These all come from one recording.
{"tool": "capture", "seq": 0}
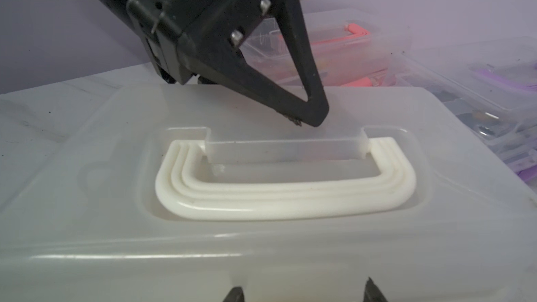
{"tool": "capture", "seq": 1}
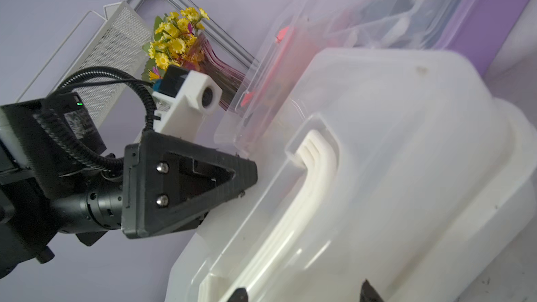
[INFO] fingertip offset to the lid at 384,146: Right: 34 millimeters / up: 53 millimeters / forward: 27 millimeters
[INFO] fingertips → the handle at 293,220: 31 millimeters
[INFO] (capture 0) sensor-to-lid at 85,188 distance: 104 millimeters
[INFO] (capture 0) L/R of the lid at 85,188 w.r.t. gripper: Left
